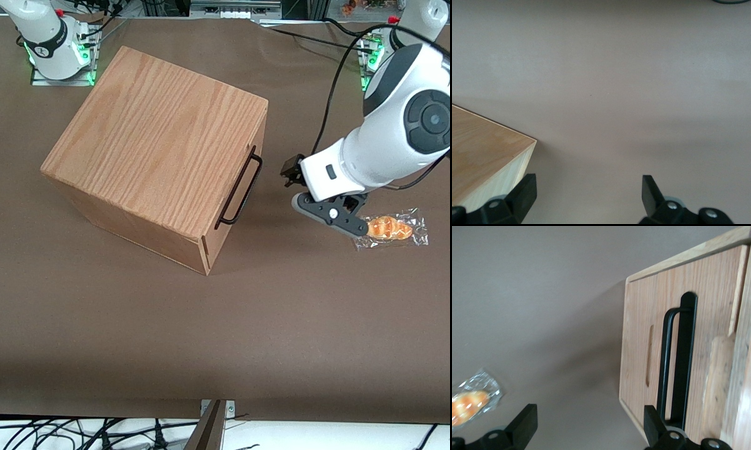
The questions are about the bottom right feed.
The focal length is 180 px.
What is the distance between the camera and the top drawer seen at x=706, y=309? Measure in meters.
0.205

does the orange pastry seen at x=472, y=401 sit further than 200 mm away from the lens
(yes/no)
Yes

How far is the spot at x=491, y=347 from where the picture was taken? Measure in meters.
0.398

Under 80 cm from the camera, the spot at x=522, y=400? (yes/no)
Yes

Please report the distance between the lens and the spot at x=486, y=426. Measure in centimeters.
41.6

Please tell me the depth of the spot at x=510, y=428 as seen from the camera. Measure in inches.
4.4

